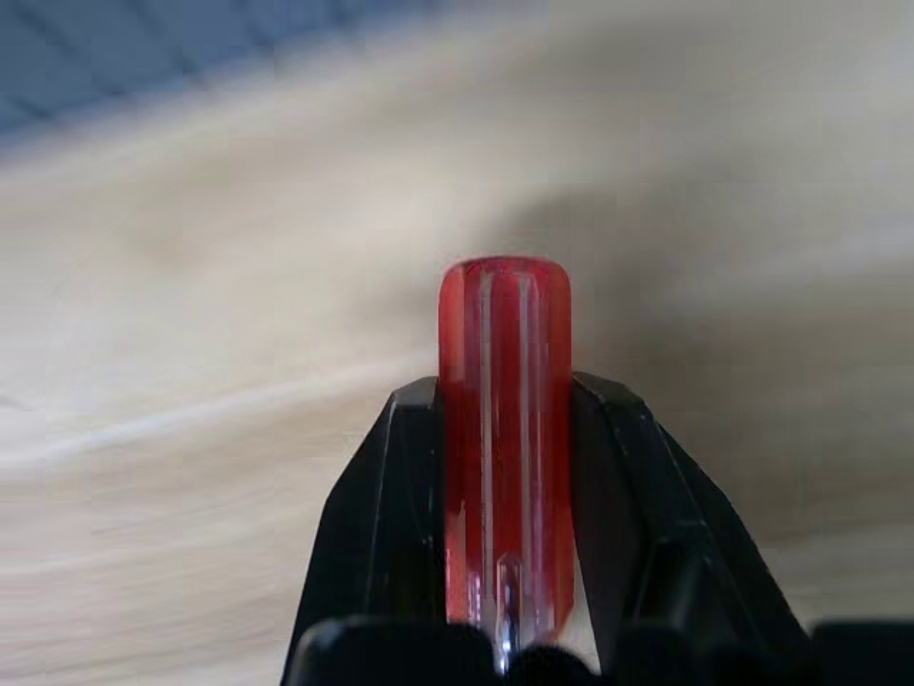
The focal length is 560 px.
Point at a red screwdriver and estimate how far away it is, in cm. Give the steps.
Position in the image: (506, 430)
Edge pixels: (504, 256), (507, 653)
Size in pixels = sqrt((507 - 504)^2 + (653 - 256)^2) = 397 px
Physical size ≈ 6.6 cm
Depth = focal length * physical size / size in pixels = 560 * 6.6 / 397 = 9.3 cm
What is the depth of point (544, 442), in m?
0.092
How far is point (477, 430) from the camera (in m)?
0.093
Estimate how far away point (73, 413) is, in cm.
16.5
